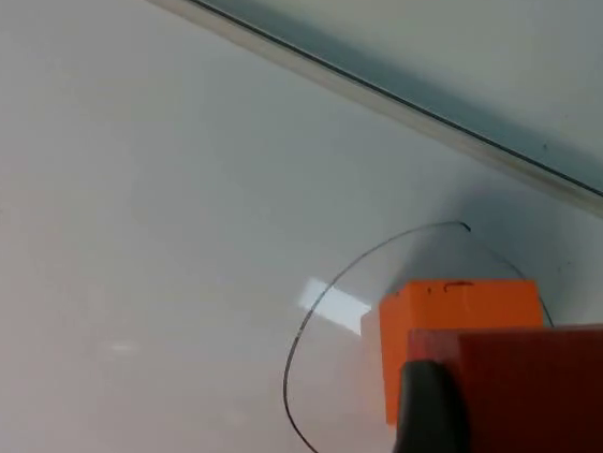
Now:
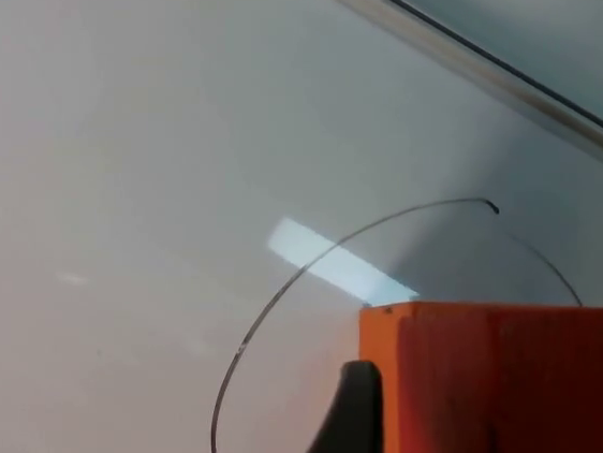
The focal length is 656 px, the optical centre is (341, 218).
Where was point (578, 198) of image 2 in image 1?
[527, 217]
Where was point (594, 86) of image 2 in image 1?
[533, 138]
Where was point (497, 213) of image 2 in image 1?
[469, 230]
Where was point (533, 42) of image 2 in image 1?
[485, 111]
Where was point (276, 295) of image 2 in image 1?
[315, 299]
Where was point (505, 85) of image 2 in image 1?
[467, 142]
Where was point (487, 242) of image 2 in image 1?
[463, 253]
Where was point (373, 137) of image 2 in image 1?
[375, 185]
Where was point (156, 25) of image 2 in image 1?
[220, 121]
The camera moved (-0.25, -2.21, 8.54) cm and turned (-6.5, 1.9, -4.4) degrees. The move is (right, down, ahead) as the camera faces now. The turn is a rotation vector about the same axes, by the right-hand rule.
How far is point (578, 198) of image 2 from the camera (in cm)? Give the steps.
Match in image 1: (527, 217)
Lens distortion: small
Without the rotation = (527, 217) rotated by (6.5, -1.9, 4.4) degrees = (507, 156)
Parallax in x = 507 − 578 = -71 px
Pixels from centre = 507 − 341 = 166 px
Depth = (focal length × move right − pixels from centre × move ahead) ÷ parallax = (656 × (-0.25) − 166 × 8.54) ÷ (-71) = (-164 − 1417.64) ÷ (-71) = -1581.64 ÷ (-71) = 22.3 cm
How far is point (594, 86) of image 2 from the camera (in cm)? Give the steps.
Match in image 1: (533, 138)
Lens distortion: small
Without the rotation = (533, 138) rotated by (6.5, -1.9, 4.4) degrees = (522, 77)
Parallax in x = 522 − 594 = -72 px
Pixels from centre = 522 − 341 = 181 px
Depth = (focal length × move right − pixels from centre × move ahead) ÷ parallax = (656 × (-0.25) − 181 × 8.54) ÷ (-72) = (-164 − 1545.74) ÷ (-72) = -1709.74 ÷ (-72) = 23.7 cm
